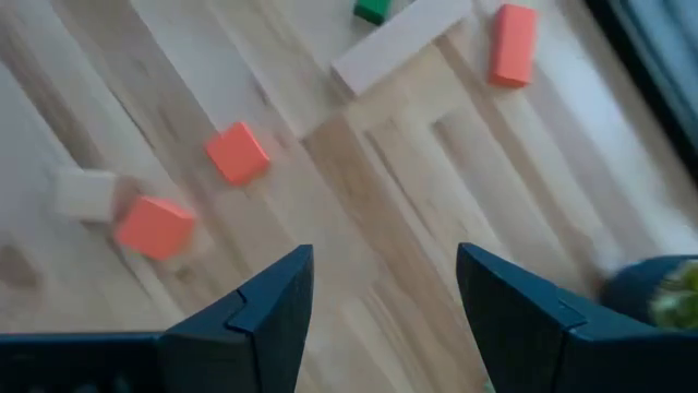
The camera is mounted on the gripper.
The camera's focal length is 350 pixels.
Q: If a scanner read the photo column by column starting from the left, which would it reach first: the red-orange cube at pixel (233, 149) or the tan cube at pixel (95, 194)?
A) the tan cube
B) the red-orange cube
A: A
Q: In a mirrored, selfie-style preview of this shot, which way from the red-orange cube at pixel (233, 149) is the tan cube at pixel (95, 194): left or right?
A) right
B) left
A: A
